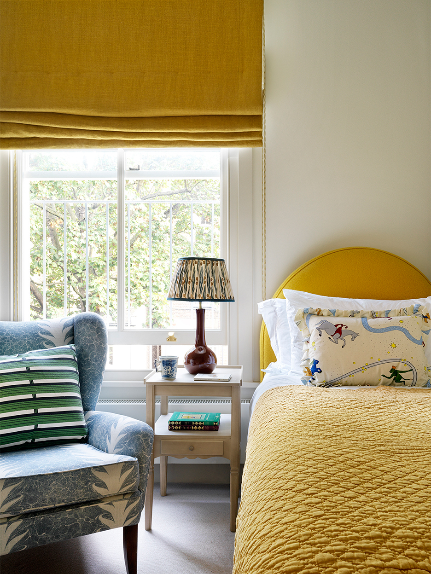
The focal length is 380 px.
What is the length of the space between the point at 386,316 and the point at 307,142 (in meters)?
1.08

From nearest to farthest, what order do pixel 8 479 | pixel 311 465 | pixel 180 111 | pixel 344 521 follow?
pixel 344 521 → pixel 311 465 → pixel 8 479 → pixel 180 111

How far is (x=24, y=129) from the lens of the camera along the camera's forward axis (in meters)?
2.16

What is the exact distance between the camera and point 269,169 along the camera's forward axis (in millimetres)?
2172

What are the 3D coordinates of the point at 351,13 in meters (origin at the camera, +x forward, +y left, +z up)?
(2.12, -0.75, 1.51)

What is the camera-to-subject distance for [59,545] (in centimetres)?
159

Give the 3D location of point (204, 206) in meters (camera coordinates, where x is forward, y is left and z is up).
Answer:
(2.29, 0.06, 0.48)

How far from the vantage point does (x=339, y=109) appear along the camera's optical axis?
2143 mm

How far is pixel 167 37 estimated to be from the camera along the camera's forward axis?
2.08 meters

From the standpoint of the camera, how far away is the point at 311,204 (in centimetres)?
216

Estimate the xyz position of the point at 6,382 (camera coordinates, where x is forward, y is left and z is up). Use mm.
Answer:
(1495, 813, -373)

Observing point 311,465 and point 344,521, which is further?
point 311,465

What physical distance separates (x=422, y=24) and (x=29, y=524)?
2.92 meters

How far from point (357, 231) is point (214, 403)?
126 centimetres

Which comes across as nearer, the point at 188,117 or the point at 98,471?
the point at 98,471

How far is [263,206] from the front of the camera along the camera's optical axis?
217cm

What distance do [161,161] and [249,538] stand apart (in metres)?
2.03

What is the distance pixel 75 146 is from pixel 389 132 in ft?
5.79

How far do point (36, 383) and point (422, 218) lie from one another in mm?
2111

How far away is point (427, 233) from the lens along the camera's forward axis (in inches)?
84.3

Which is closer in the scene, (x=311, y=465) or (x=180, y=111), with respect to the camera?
(x=311, y=465)

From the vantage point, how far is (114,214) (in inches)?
91.3

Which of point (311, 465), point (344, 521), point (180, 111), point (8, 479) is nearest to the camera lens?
point (344, 521)
